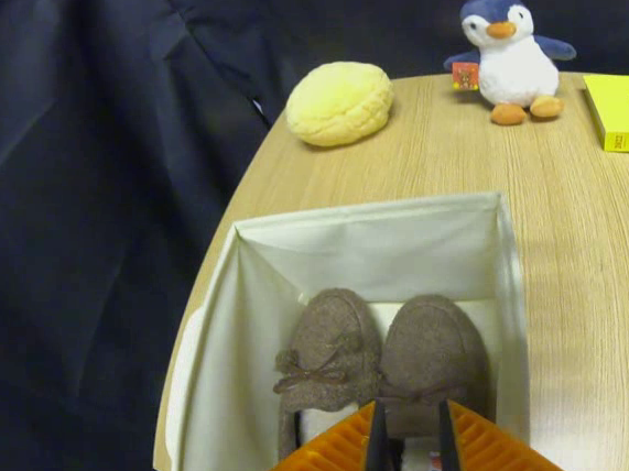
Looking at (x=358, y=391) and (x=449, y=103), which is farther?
(x=449, y=103)

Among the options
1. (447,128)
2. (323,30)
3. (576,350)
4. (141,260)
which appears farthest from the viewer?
(141,260)

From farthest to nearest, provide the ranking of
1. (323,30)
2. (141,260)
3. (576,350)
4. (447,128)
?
1. (141,260)
2. (323,30)
3. (447,128)
4. (576,350)

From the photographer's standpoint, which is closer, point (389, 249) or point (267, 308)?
point (389, 249)

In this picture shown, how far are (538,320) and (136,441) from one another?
2.849ft

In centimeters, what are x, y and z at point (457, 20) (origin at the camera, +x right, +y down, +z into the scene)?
(23.1, -47.7, 52.9)

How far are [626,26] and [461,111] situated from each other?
0.396 m

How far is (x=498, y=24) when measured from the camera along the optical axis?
1.105 ft

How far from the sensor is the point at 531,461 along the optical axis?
73mm

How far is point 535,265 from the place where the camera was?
1.027 ft

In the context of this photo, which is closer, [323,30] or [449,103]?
[449,103]

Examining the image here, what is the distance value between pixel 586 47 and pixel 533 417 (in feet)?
2.268

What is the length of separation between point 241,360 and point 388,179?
1.056 ft

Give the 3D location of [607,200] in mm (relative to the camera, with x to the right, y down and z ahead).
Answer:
(324, -54, 309)

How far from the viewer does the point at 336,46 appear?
715 millimetres

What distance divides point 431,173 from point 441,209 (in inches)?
10.38

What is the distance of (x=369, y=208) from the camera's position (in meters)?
0.221

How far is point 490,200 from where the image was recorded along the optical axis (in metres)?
0.189

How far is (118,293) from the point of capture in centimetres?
72.4

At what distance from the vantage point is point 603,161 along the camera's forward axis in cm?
33.8

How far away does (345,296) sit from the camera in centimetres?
30.3

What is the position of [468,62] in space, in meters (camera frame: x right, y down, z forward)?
(0.199, -0.291, 0.427)

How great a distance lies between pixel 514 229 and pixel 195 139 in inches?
30.87
